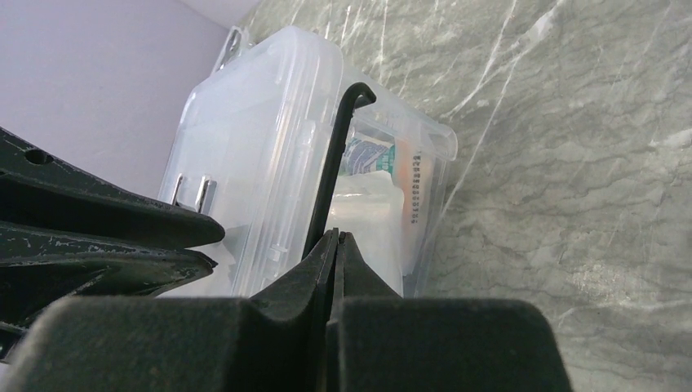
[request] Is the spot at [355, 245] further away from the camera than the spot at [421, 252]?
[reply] no
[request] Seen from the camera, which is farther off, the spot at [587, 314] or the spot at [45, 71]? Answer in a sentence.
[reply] Of the spot at [587, 314] and the spot at [45, 71], the one sitting further away is the spot at [45, 71].
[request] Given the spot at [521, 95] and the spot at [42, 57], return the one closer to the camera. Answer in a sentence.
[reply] In this photo, of the spot at [521, 95] and the spot at [42, 57], the one closer to the camera is the spot at [521, 95].
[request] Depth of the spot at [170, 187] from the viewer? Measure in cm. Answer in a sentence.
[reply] Along the camera's viewing axis, the spot at [170, 187] is 28.7 centimeters out.
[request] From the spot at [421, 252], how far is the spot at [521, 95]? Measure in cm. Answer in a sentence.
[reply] Taking depth into account, the spot at [421, 252] and the spot at [521, 95] are 11.7 centimeters apart.
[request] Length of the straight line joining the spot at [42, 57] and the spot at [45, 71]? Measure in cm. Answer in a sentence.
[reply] The real-world distance between the spot at [42, 57] and the spot at [45, 71] is approximately 2.5 centimeters.
